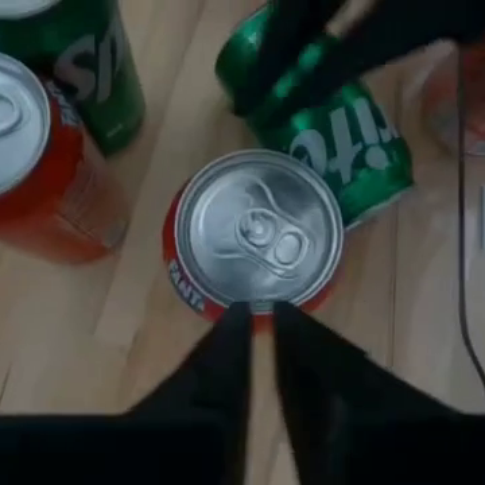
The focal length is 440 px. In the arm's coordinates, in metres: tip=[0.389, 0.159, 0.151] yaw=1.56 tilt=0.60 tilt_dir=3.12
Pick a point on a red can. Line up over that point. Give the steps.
Red can: at (256, 243)
Where the gripper would land: (232, 344)
Error right in the picture ≈ 0.003 m
Error up in the picture ≈ 0.027 m
Picture right, in the arm's axes = (cos(yaw), sin(yaw)) = (cos(1.56), sin(1.56)) = (0.011, 1.000)
Picture up, in the arm's axes = (-sin(yaw), cos(yaw)) = (-1.000, 0.011)
Move = error right × picture right + error up × picture up = 0.003 × (0.011, 1.000) + 0.027 × (-1.000, 0.011) = (-0.027, 0.003) m
Target = tip + move = (0.389, 0.159) + (-0.027, 0.003) = (0.362, 0.162) m
Length of the move = √((-0.027)² + 0.003²) = 0.027 m
Lined up before moving (within 0.02 m)? 0.027 ≥ 0.02, so no
